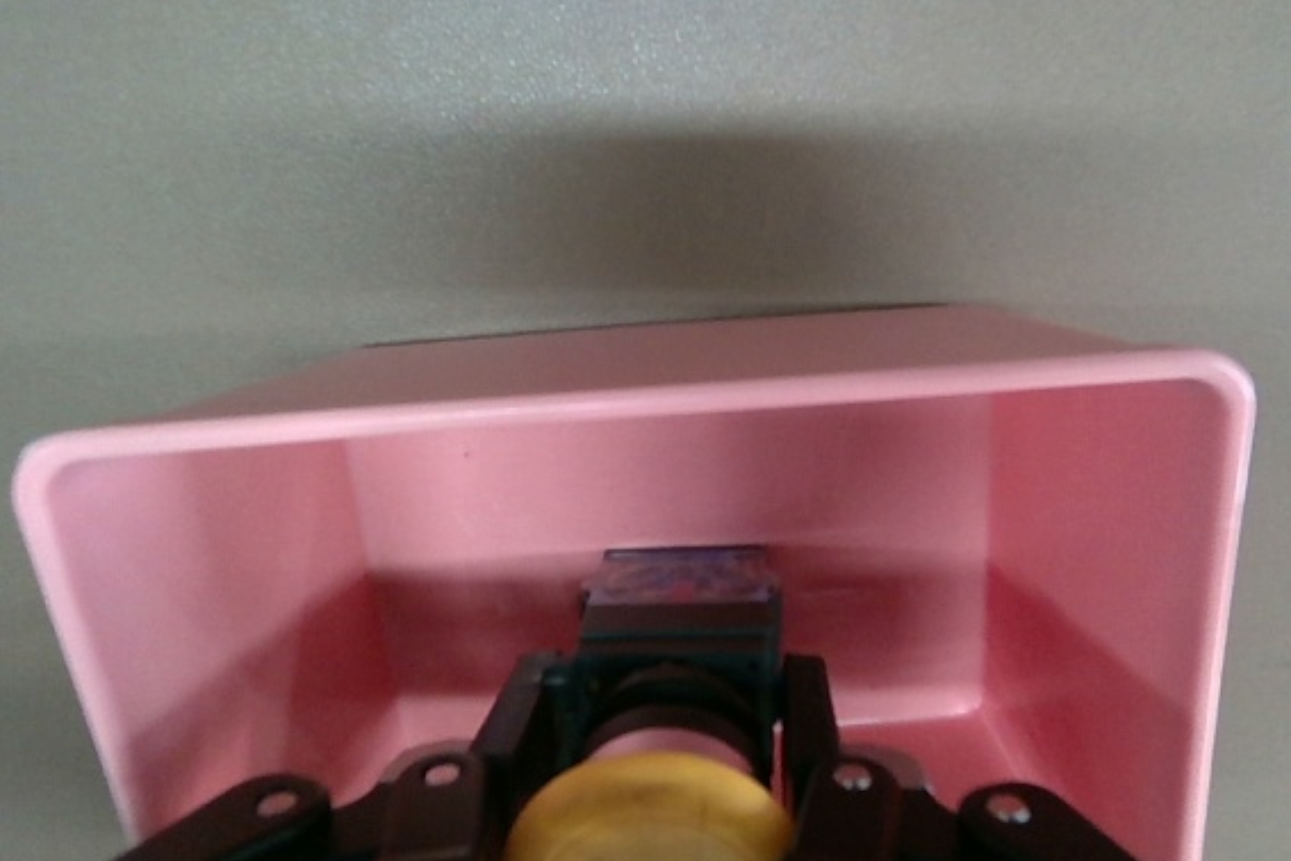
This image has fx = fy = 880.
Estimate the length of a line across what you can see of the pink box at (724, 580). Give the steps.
True size ≈ 14.5 cm
Edge pixels: (27, 543), (1225, 608)
Apparent size = √((1225 − 27)² + (608 − 543)²) = 1200 px
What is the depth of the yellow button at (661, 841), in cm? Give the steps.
True size ≈ 3.4 cm
Edge pixels: (508, 841), (788, 841)
Apparent size = 788 − 508 = 280 px
Distance from the camera = focal length × true size ÷ apparent size = 880 × 3.4 ÷ 280 = 10.7 cm
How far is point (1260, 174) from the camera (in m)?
0.170
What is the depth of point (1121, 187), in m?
0.169
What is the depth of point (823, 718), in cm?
13.4
